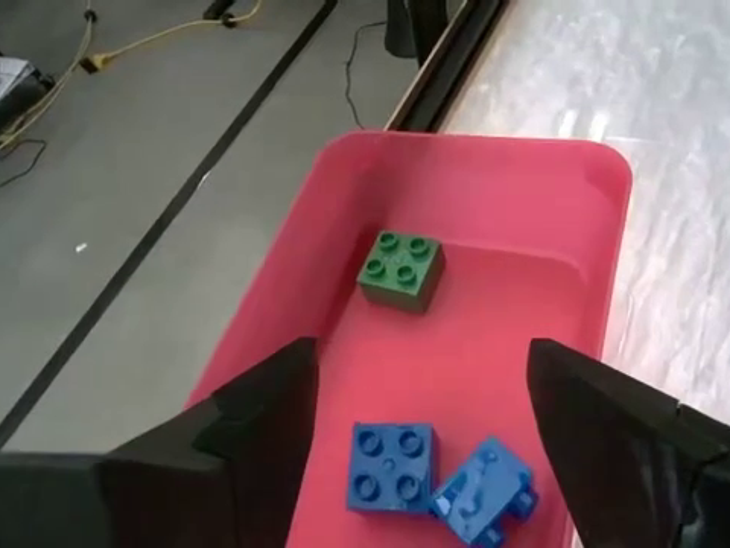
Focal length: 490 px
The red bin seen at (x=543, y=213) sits 22 cm from the camera.
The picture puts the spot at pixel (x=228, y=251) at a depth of 149 cm.
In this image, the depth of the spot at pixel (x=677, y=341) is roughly 20 cm.
